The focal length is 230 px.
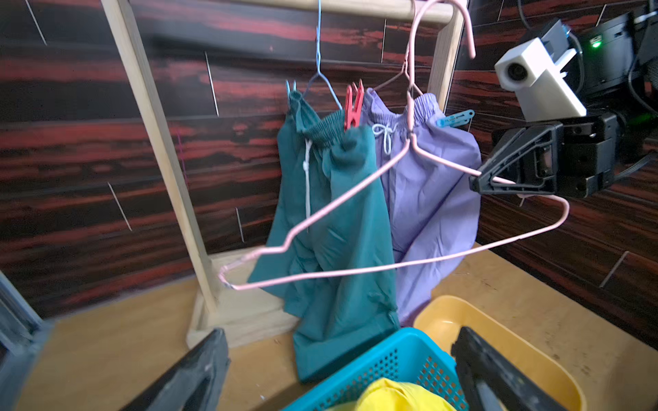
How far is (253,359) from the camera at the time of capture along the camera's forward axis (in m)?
0.443

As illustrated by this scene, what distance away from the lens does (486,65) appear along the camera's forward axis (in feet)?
2.243

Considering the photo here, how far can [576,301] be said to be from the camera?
0.616m

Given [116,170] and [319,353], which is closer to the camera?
[319,353]

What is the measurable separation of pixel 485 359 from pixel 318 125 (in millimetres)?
323

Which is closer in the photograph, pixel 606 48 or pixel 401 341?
pixel 606 48

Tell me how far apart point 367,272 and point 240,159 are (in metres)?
0.425

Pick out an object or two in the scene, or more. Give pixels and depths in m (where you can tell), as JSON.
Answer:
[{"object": "blue clothespin", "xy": [456, 117], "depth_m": 0.363}, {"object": "bare pink hanger", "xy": [319, 215]}]

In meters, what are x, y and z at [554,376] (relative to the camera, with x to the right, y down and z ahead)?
(0.367, 0.267, 0.388)

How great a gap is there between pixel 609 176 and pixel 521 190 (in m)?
0.065

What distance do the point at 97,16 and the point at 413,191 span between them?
0.592m

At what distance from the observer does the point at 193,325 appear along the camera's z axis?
0.444m

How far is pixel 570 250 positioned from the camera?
0.607 meters

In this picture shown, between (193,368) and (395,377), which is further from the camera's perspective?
(395,377)

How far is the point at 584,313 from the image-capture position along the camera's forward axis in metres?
0.550

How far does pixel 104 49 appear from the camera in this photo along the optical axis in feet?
1.282

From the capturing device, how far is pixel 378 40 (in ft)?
2.064

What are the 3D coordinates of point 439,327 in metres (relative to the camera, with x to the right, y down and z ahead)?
(0.220, 0.240, 0.497)
